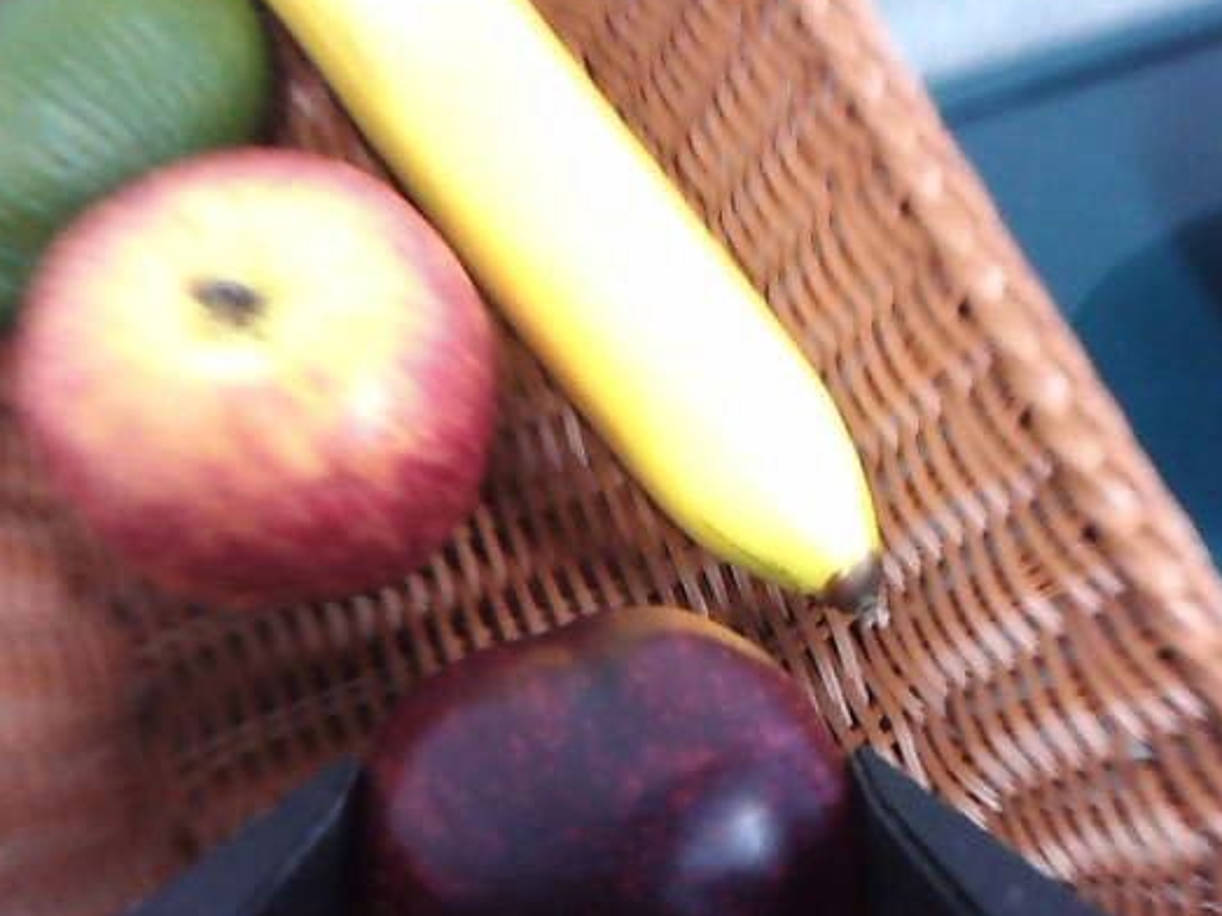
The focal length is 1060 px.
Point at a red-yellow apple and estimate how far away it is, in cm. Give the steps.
Position in the image: (253, 365)
Endpoints: (136, 183), (387, 580)
Span in the image = √((387 − 136)² + (580 − 183)²) = 470 px
Real span ≈ 6.9 cm
Depth = focal length × real span / span in the image = 1060 × 6.9 / 470 = 15.6 cm
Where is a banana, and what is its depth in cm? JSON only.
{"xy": [592, 295], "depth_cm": 18.2}
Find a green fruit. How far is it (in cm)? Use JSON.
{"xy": [66, 96], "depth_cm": 17.5}
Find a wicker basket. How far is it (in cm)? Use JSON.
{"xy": [1012, 554], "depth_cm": 17.3}
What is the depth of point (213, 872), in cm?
9.4
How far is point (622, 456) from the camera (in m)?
0.188
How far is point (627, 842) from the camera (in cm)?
9.9
